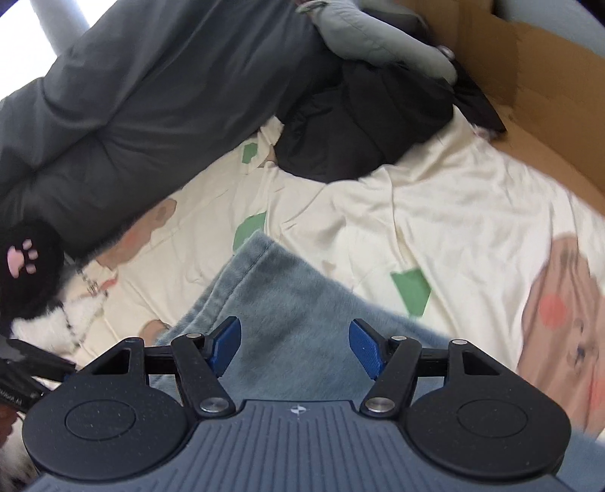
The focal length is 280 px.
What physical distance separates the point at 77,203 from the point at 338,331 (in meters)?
0.52

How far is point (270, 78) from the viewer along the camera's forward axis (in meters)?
0.41

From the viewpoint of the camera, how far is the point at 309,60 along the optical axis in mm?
394

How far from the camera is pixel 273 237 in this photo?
32.9 cm

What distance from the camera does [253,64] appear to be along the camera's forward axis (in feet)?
1.29

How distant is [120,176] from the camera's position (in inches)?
16.83

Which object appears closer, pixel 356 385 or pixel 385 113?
pixel 356 385

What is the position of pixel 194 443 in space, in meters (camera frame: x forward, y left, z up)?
(0.045, 0.022, -0.037)

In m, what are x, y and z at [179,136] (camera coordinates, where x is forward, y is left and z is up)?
(0.437, 0.222, 0.219)

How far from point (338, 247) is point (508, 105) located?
1.554ft

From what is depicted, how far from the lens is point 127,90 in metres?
0.35

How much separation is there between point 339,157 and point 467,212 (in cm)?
18.2

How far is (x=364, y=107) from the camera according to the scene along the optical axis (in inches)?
13.53

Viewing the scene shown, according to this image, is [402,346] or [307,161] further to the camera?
[307,161]

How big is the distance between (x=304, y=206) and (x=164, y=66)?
35.3 cm

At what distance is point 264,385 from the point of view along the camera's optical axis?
205 mm

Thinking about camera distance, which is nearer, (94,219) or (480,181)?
(480,181)

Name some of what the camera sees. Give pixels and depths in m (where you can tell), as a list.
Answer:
- dark grey duvet (132,95): 0.362 m
- black garment (371,125): 0.340 m
- pink paw (15,262)
- jeans (303,322): 0.210 m
